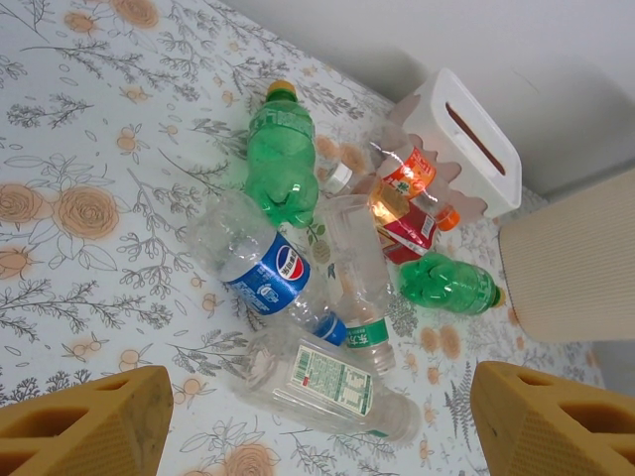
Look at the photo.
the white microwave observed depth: no white microwave visible
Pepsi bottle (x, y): (266, 270)
